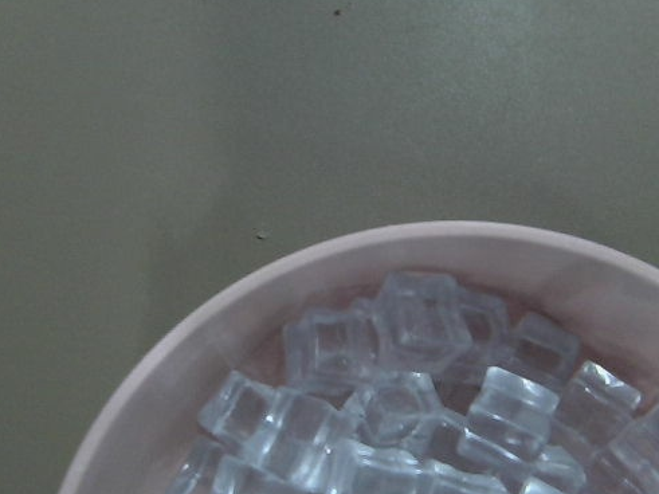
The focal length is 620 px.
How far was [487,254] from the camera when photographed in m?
0.161

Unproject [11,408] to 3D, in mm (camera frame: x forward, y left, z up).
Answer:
(247, 127, -65)

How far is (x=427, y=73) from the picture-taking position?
0.251m

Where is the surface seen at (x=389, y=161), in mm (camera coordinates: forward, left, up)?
(249, -24, 34)

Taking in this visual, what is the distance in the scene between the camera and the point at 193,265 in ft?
0.816

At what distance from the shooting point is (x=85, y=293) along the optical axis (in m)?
0.250

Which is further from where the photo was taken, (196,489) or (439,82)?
(439,82)

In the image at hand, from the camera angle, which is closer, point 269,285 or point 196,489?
point 269,285

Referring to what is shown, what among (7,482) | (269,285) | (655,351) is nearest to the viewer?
(269,285)

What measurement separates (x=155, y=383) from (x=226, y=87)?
0.141 m

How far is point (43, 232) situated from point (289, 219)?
0.100m

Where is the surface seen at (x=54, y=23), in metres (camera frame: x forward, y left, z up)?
(0.261, 0.114, 0.092)

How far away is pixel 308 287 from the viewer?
0.171m

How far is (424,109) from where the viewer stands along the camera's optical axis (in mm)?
250

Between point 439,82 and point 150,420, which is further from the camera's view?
point 439,82

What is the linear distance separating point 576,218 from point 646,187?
30mm

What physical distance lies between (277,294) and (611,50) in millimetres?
178

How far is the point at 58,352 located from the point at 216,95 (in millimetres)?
121

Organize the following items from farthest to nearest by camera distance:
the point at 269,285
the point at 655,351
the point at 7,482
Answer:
the point at 7,482 → the point at 655,351 → the point at 269,285

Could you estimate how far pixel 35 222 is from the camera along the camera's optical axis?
0.253 meters

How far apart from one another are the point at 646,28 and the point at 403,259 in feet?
0.531

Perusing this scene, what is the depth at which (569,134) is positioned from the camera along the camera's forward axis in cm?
24.6

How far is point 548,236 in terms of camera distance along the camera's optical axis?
147 mm
